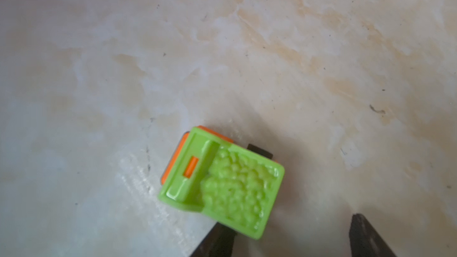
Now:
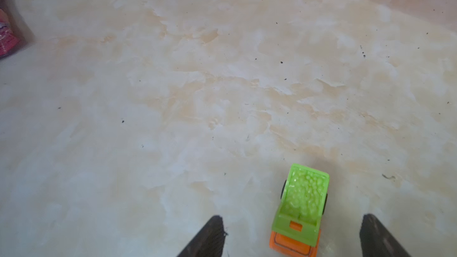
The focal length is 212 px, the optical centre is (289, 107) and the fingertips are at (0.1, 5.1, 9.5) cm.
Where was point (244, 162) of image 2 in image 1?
[194, 46]
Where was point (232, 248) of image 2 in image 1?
[154, 143]
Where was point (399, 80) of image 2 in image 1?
out of view
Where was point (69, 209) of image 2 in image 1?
out of view
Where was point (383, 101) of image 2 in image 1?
[399, 16]
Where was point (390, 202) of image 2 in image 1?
[370, 140]
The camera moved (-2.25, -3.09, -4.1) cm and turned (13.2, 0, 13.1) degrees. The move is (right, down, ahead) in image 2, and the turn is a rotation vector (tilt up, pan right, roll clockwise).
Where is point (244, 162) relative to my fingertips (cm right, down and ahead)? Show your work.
In image 1: (194, 46)
Lens distortion: small
Corrected for the turn = (194, 46) rotated by (-13.2, 0, -13.1) degrees = (191, 118)
Parallax in x = 191 - 244 = -53 px
Pixels from centre = 191 - 289 = -98 px
Depth = (focal length * move right - pixels from centre * move ahead) / parallax = (212 * (-2.25) - (-98) * (-4.1)) / (-53) = (-477 - 401.8) / (-53) = -878.8 / (-53) = 16.6 cm
Right of the camera: about -3.5 cm
Down from the camera: about 4.0 cm
Offset = (right, down, depth) - fingertips = (-3.5, 4.0, 16.6) - (0.1, 5.1, 9.5) = (-3.6, -1.1, 7.1) cm
If I closed now, would that point be between the fingertips? no
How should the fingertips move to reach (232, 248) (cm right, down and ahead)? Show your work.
In image 1: (154, 143)
Lens distortion: small
Corrected for the turn = (154, 143) rotated by (-13.2, 0, -13.1) degrees = (161, 229)
Parallax in x = 161 - 232 = -71 px
Pixels from centre = 161 - 289 = -128 px
Depth = (focal length * move right - pixels from centre * move ahead) / parallax = (212 * (-2.25) - (-128) * (-4.1)) / (-71) = (-477 - 524.8) / (-71) = -1001.8 / (-71) = 14.1 cm
Right of the camera: about -3.8 cm
Down from the camera: about 8.7 cm
Offset = (right, down, depth) - fingertips = (-3.8, 8.7, 14.1) - (0.1, 5.1, 9.5) = (-3.9, 3.6, 4.6) cm
If I closed now, would that point be between the fingertips? no
